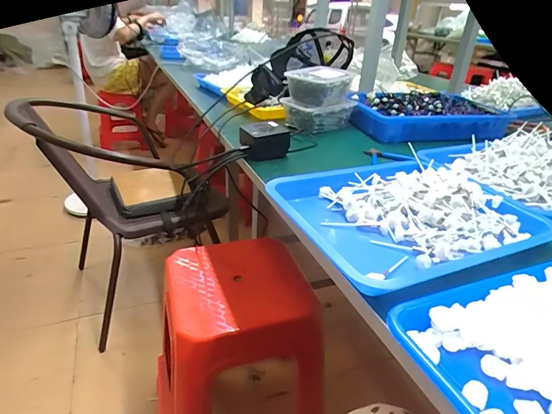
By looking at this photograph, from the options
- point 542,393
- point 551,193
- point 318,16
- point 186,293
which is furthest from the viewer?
point 318,16

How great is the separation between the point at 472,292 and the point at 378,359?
3.228ft

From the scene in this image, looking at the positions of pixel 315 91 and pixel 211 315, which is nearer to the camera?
pixel 211 315

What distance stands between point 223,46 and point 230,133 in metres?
1.435

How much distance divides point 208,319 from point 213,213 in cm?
61.5

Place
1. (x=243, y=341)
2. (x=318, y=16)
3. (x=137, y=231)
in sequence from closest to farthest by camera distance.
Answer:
(x=243, y=341)
(x=137, y=231)
(x=318, y=16)

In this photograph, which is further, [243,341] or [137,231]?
[137,231]

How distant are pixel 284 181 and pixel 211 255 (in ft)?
1.335

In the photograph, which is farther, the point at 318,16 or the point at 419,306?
the point at 318,16

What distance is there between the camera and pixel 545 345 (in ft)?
1.037

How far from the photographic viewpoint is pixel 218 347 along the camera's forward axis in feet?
2.245

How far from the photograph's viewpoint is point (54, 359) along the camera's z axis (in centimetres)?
120.1

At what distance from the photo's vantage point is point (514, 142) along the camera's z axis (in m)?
0.686

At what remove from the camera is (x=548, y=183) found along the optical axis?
593 millimetres

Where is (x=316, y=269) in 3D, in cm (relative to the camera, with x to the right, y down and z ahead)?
(17.0, 26.1, 156.0)

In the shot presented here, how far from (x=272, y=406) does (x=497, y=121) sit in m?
1.022

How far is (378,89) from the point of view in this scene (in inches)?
43.42

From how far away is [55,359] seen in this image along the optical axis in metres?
1.202

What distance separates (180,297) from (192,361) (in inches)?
5.40

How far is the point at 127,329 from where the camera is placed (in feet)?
4.334

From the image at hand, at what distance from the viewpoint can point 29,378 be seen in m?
1.147

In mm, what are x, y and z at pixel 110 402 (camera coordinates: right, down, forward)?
(-497, 587, 1117)

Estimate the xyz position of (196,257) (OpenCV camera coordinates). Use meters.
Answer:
(-0.195, 0.123, 0.908)
